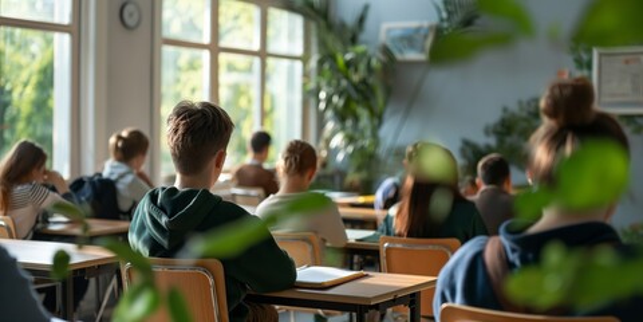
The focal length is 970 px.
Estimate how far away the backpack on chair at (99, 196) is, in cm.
561.3
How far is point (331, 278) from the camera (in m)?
3.092
